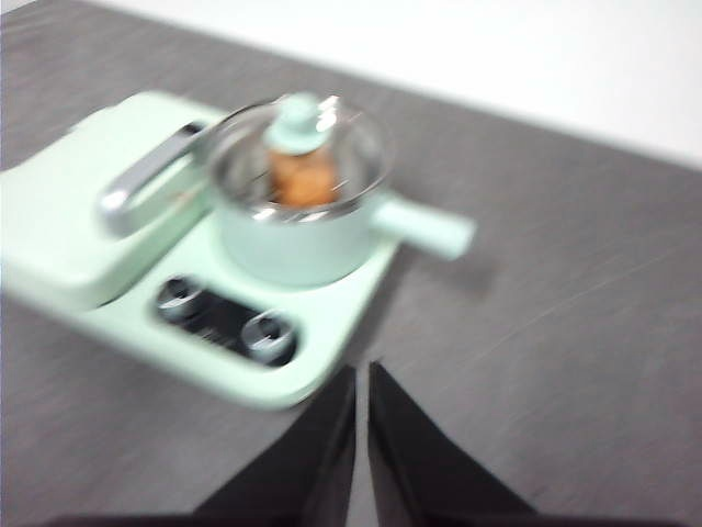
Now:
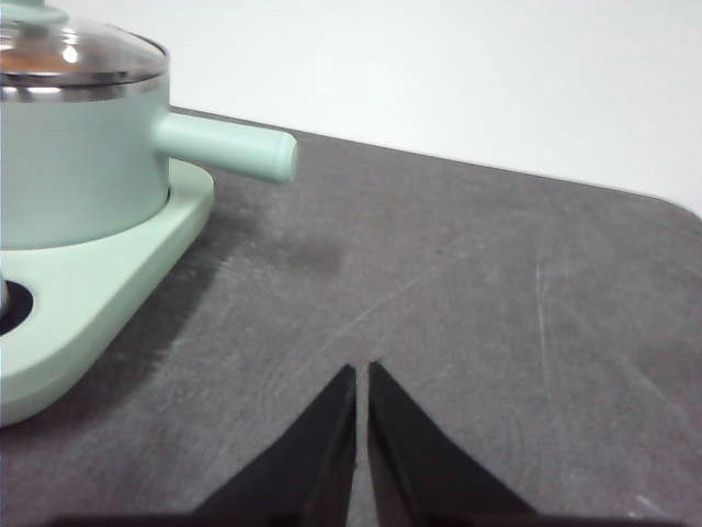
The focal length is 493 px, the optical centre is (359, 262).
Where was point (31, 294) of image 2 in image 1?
[304, 329]
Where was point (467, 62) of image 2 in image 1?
[670, 57]
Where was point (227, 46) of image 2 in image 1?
[427, 27]
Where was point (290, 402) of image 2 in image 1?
[439, 406]
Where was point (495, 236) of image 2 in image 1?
[644, 263]
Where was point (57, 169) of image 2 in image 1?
[317, 251]
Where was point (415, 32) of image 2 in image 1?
[617, 23]
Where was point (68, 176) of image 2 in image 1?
[322, 254]
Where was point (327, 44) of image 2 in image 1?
[523, 30]
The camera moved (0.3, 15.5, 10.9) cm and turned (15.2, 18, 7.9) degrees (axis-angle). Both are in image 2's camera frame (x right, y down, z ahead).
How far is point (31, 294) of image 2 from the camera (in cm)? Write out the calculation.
In image 1: (304, 329)
Lens distortion: small
With the camera's turn undone = (304, 329) rotated by (-15.2, -18, -7.9) degrees = (145, 505)
Disparity in y = 505 − 294 = 211 px
Pixels from centre = 505 − 262 = 243 px
Depth = (focal length × move down − pixels from centre × move ahead) / disparity = (493 × 15.5 − 243 × 10.9) / 211 = (7641.5 − 2648.7) / 211 = 4992.8 / 211 = 23.7 cm
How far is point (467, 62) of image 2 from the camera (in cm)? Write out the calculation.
In image 1: (670, 57)
Lens distortion: small
With the camera's turn undone = (670, 57) rotated by (-15.2, -18, -7.9) degrees = (454, 190)
Disparity in y = 190 − 62 = 128 px
Pixels from centre = 190 − 262 = -72 px
Depth = (focal length × move down − pixels from centre × move ahead) / disparity = (493 × 15.5 − (-72) × 10.9) / 128 = (7641.5 − (-784.8)) / 128 = 8426.3 / 128 = 65.8 cm
